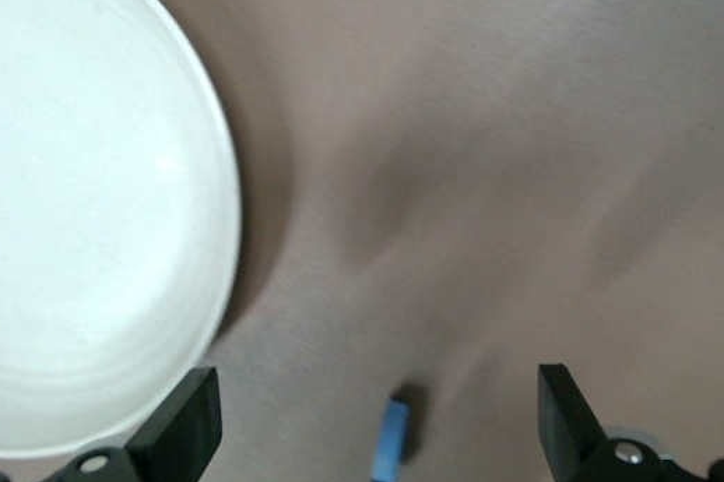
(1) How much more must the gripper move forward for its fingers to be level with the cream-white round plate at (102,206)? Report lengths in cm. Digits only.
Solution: 5.0
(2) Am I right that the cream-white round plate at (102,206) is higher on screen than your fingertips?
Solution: yes
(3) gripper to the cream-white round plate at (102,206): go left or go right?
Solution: left
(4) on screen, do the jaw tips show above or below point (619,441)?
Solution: above
